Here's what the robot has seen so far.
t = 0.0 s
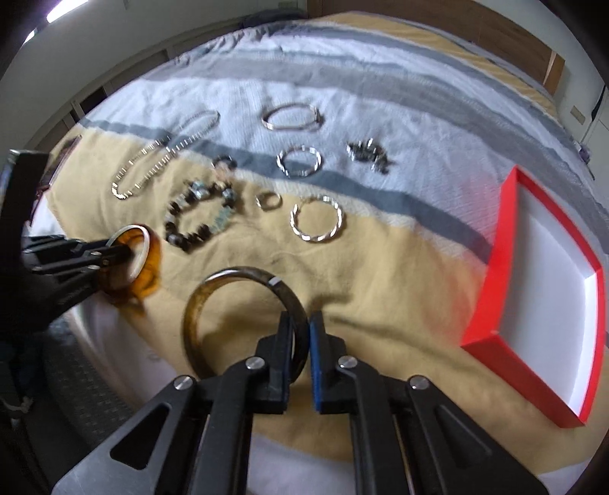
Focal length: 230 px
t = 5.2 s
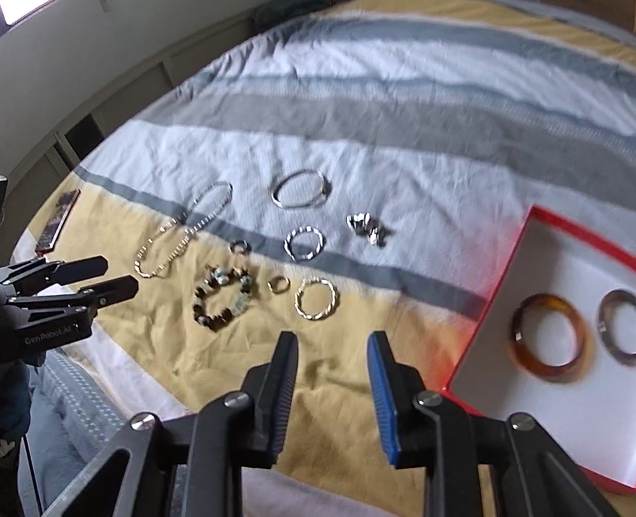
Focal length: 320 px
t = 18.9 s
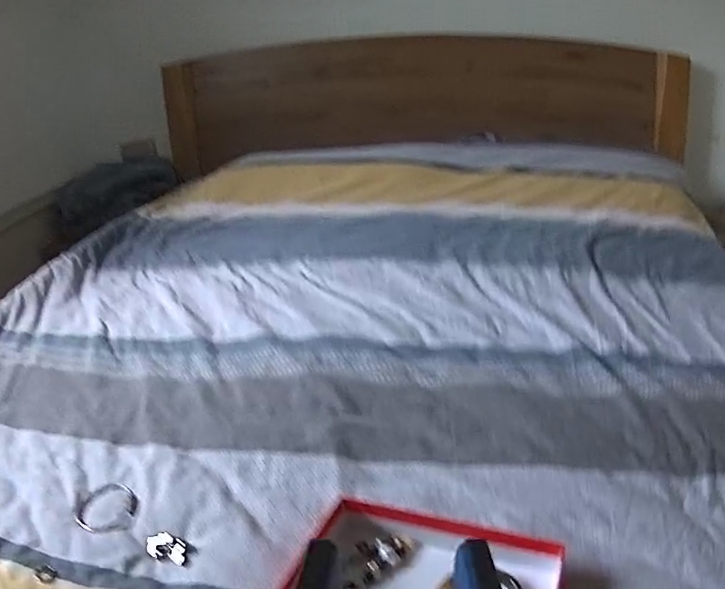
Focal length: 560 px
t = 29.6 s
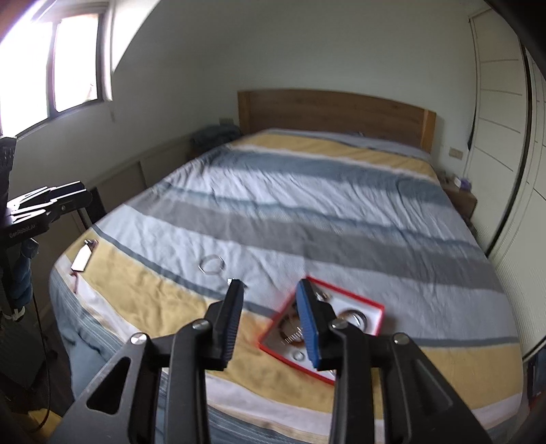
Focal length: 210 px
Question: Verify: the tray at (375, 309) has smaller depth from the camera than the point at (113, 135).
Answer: yes

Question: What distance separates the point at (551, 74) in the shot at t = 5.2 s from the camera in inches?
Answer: 19.2 inches

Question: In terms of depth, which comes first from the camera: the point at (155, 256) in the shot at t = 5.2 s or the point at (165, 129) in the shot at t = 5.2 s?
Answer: the point at (155, 256) in the shot at t = 5.2 s

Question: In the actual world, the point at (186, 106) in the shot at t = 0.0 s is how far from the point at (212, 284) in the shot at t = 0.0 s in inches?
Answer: 12.5 inches

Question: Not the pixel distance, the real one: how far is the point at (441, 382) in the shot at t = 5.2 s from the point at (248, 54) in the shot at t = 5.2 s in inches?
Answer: 39.8 inches

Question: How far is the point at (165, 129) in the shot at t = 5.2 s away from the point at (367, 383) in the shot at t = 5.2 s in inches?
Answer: 25.0 inches

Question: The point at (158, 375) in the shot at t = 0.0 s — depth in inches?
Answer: 4.7 inches

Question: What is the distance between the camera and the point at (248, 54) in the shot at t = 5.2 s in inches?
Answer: 32.4 inches

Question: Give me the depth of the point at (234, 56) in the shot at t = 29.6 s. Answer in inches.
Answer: 59.5 inches

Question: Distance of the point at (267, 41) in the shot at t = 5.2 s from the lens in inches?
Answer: 35.0 inches

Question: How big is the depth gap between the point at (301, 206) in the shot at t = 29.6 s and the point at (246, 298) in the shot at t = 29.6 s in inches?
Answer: 12.8 inches

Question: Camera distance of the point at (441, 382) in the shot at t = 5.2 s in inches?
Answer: 8.1 inches

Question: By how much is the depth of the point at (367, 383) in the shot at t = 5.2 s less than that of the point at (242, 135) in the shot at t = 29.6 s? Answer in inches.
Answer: 68.0 inches

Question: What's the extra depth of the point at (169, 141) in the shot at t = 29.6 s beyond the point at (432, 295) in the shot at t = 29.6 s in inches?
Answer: 48.6 inches

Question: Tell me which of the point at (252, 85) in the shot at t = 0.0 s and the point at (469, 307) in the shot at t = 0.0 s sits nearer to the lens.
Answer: the point at (469, 307) in the shot at t = 0.0 s

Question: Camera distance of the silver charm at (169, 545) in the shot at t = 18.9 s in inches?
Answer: 18.3 inches

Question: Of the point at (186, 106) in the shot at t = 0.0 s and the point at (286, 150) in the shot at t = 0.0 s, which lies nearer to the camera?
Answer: the point at (286, 150) in the shot at t = 0.0 s

